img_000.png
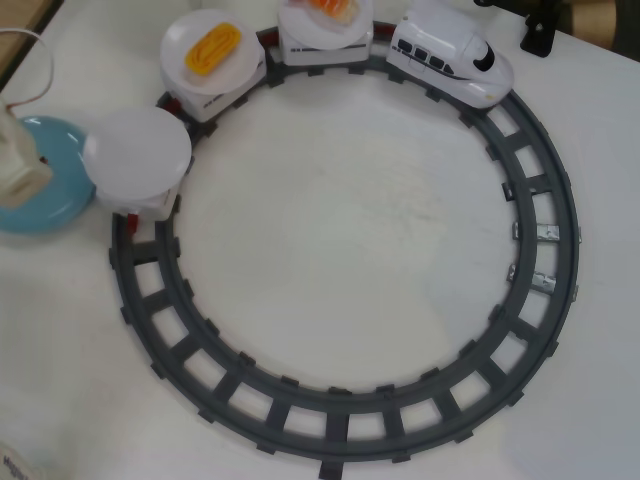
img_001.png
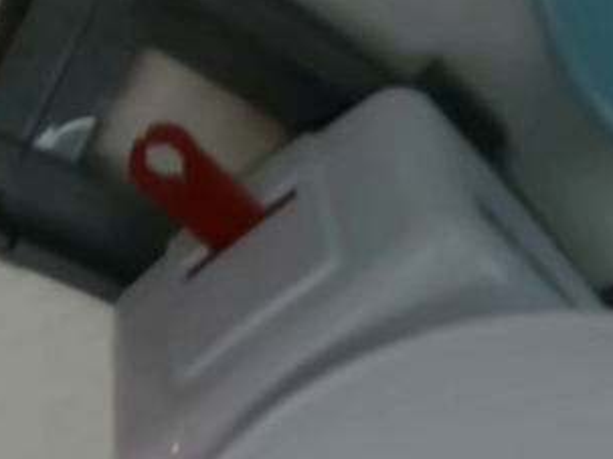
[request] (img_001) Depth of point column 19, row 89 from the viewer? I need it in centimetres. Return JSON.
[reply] {"value_cm": 22.8}
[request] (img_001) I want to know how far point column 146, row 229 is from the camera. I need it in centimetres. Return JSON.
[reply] {"value_cm": 24.9}
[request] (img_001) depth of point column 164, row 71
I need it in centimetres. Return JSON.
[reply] {"value_cm": 23.7}
